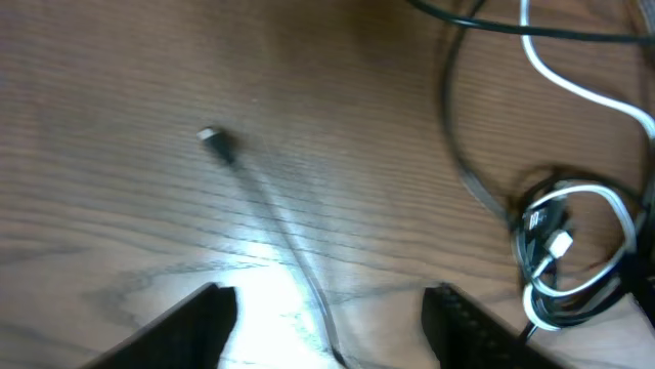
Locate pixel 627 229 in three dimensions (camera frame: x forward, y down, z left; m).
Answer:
(0.237, 0.032, -0.215)

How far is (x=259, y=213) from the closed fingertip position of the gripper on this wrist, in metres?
0.113

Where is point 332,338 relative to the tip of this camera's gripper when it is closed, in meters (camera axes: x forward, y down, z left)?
(0.130, 0.070, -0.002)

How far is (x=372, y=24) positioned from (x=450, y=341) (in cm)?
16.5

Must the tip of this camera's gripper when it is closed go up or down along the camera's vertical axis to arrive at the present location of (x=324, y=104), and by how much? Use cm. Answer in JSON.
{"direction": "up", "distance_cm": 8.0}

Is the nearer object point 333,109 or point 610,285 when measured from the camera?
point 333,109

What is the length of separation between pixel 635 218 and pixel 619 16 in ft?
0.452

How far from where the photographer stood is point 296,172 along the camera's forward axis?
197mm

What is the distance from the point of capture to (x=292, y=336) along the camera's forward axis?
0.221 meters

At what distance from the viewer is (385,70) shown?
19.1 centimetres

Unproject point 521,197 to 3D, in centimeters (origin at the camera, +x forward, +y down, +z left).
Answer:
(22.0, 0.8, -12.8)

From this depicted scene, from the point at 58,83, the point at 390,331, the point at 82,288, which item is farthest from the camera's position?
the point at 390,331

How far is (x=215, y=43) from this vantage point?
0.576 feet

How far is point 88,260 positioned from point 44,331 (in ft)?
0.177

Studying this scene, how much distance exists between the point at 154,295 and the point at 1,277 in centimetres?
8.2

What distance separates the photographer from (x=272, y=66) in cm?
18.2

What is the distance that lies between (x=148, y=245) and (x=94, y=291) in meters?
0.044

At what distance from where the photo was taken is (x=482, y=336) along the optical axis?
0.212ft

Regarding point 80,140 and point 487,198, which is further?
point 487,198

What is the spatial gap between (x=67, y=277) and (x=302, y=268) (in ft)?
0.452

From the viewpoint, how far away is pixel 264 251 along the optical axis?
0.205m

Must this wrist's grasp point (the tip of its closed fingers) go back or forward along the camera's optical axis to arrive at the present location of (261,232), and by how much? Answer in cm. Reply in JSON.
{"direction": "forward", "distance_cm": 10.7}

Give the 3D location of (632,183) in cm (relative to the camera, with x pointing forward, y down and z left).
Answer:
(23.0, -0.1, -21.2)

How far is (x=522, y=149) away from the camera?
8.38 inches

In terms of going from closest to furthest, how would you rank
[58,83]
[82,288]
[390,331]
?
[58,83] < [82,288] < [390,331]

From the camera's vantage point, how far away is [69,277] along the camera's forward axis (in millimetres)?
193

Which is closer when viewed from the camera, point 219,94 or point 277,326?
point 219,94
